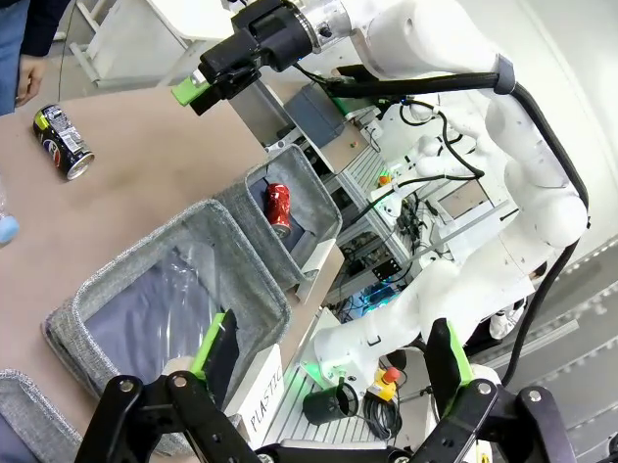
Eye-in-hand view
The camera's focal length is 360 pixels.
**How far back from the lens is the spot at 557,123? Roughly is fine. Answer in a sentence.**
In camera coordinates, the spot at 557,123 has a depth of 246 centimetres.

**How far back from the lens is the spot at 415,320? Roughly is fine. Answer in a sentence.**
In camera coordinates, the spot at 415,320 has a depth of 77 centimetres.

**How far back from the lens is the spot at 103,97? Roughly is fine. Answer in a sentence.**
In camera coordinates, the spot at 103,97 has a depth of 55 centimetres.

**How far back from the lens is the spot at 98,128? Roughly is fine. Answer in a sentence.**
In camera coordinates, the spot at 98,128 has a depth of 52 centimetres.

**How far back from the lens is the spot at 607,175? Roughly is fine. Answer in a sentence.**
In camera coordinates, the spot at 607,175 has a depth of 242 centimetres.

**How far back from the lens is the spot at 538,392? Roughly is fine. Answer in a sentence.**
In camera coordinates, the spot at 538,392 has a depth of 9 centimetres.

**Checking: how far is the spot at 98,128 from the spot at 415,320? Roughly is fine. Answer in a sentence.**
The 3D distance between the spot at 98,128 and the spot at 415,320 comes to 75 centimetres.

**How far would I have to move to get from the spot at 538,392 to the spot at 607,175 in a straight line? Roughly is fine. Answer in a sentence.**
In the real scene, the spot at 538,392 and the spot at 607,175 are separated by 360 centimetres, point to point.

